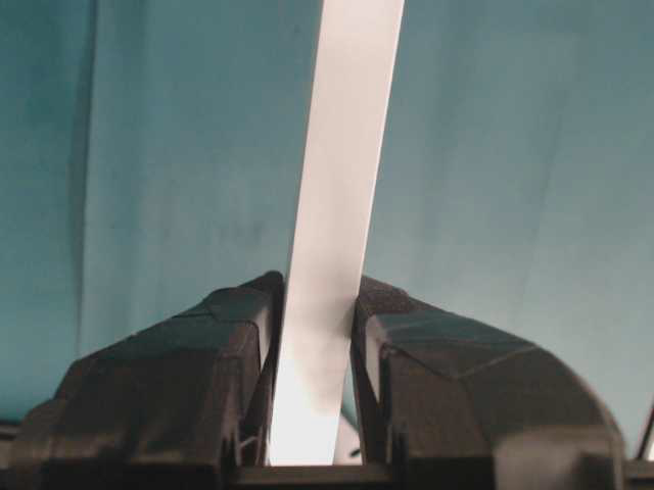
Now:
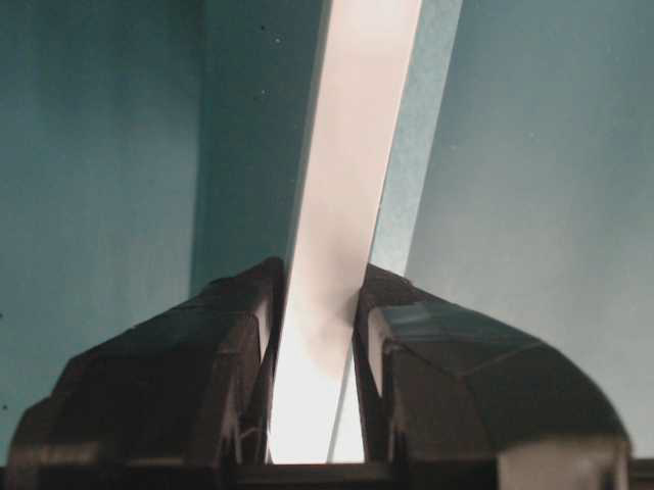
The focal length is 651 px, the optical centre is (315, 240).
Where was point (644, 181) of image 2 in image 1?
[456, 157]
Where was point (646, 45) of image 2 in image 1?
[448, 100]
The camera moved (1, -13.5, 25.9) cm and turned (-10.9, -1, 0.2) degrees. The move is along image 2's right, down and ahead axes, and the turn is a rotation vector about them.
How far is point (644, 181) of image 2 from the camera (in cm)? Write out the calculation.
Match in image 1: (456, 157)
Lens distortion: small
With the camera's turn undone = (456, 157) rotated by (10.9, 1, -0.2) degrees = (474, 25)
Shift in x = 474 - 644 = -170 px
Pixels from centre = 474 - 315 = 159 px
Depth = (focal length × move right - pixels from centre × move ahead) / shift = (651 × 1 - 159 × 25.9) / (-170) = (651 - 4118.1) / (-170) = -3467.1 / (-170) = 20.4 cm
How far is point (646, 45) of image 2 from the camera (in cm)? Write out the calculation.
Match in image 1: (448, 100)
Lens distortion: small
With the camera's turn undone = (448, 100) rotated by (10.9, 1, -0.2) degrees = (468, -38)
Shift in x = 468 - 646 = -178 px
Pixels from centre = 468 - 315 = 153 px
Depth = (focal length × move right - pixels from centre × move ahead) / shift = (651 × 1 - 153 × 25.9) / (-178) = (651 - 3962.7) / (-178) = -3311.7 / (-178) = 18.6 cm
